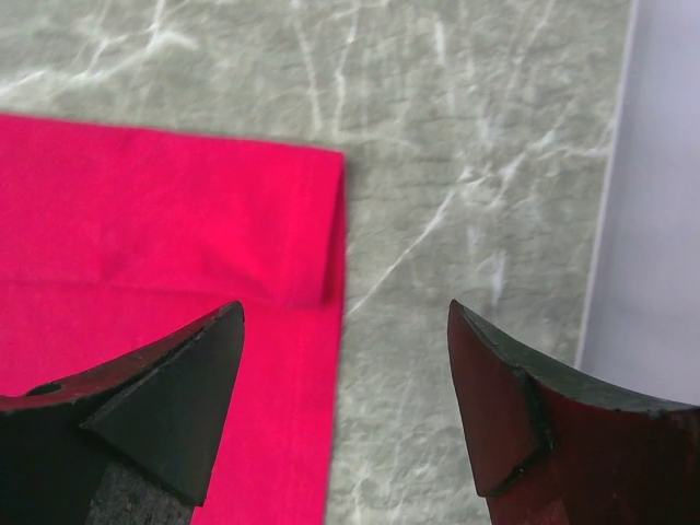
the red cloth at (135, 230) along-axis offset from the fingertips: 64 millimeters
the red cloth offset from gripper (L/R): left 105 millimeters
